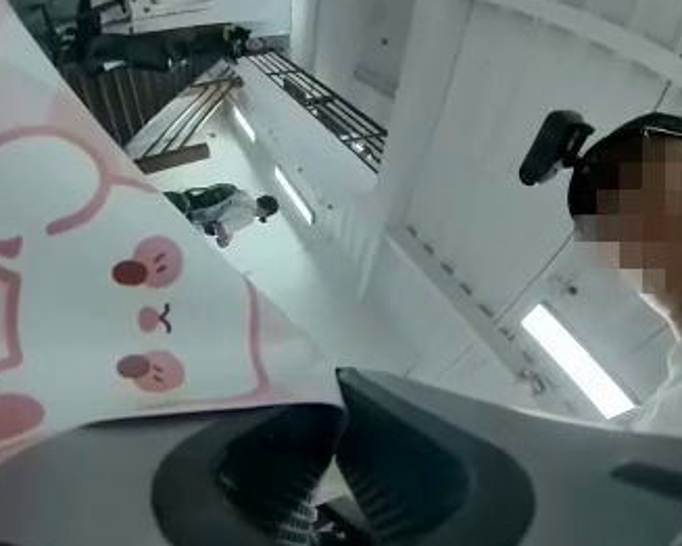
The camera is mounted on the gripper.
How far away from the viewer does the point at <497, 234> sit? Depth: 6.9 ft.
How far away from the viewer does the point at <449, 201> sit? Depth: 7.6 ft.
How far away from the viewer does the point at <180, 44> sit? Depth: 6.5 ft.
How far away from the viewer does the point at <268, 278> sit? Depth: 12.5 ft.
